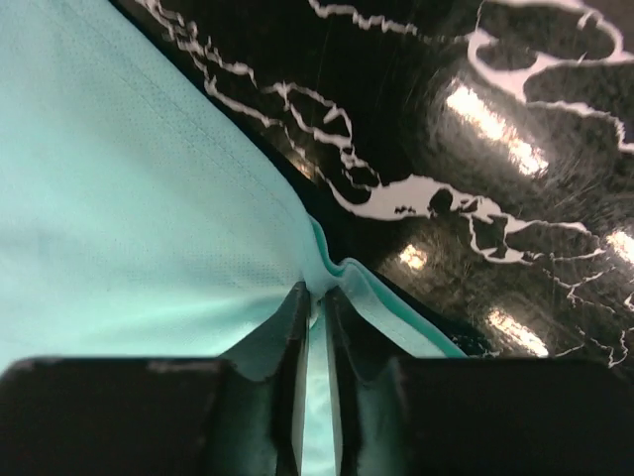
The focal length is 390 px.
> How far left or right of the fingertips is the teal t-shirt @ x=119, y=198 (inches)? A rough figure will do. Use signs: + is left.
3
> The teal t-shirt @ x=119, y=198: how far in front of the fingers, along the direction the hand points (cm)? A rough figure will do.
2
